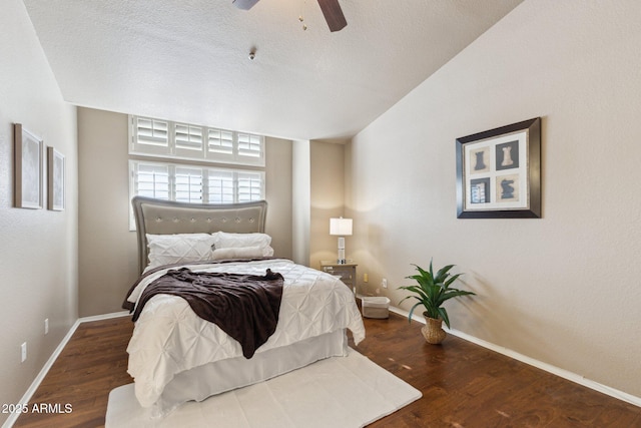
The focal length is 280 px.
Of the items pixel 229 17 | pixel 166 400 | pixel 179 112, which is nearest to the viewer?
pixel 166 400

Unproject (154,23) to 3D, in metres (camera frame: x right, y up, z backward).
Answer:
(-1.30, 1.49, -2.18)

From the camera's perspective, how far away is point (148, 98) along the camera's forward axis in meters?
3.13

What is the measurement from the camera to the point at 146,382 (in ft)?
5.45

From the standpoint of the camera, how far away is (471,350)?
2.66 metres

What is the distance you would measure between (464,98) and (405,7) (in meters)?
1.12

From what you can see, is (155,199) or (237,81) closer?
(237,81)

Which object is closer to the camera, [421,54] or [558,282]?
[558,282]

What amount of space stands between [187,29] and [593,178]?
3349 millimetres

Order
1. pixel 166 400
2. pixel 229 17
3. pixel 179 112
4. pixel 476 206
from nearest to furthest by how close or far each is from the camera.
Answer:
1. pixel 166 400
2. pixel 229 17
3. pixel 476 206
4. pixel 179 112

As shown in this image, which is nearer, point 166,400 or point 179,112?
point 166,400

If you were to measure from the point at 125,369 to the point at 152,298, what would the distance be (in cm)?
89

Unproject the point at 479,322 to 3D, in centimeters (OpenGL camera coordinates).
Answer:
(159, -108, -279)

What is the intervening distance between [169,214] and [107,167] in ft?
3.06

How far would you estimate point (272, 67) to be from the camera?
2816 mm

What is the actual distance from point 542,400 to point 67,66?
15.3ft

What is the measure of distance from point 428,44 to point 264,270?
283 cm

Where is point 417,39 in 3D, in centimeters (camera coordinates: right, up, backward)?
(93, 167, -267)

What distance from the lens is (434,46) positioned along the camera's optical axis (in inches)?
110

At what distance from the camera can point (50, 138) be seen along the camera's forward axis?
2455 millimetres

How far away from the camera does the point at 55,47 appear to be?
2.29m

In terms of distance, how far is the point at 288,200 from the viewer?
4.95 m

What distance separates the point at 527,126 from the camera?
2393 mm
